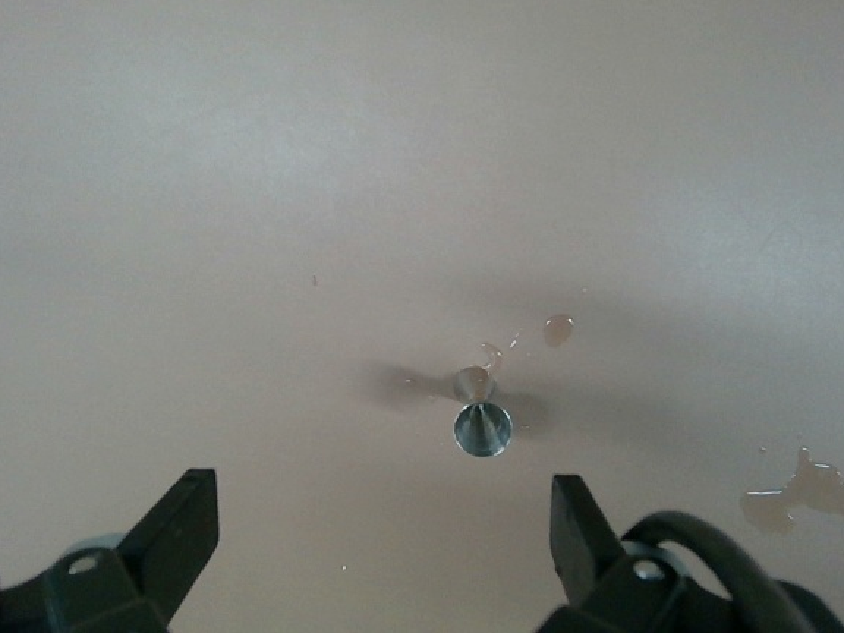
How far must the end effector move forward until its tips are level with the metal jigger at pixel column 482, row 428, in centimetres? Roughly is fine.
31 centimetres forward.

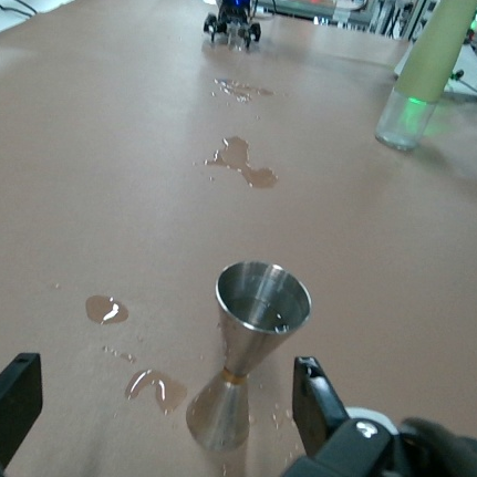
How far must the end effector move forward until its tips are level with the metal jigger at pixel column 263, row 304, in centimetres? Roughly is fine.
6 centimetres forward.

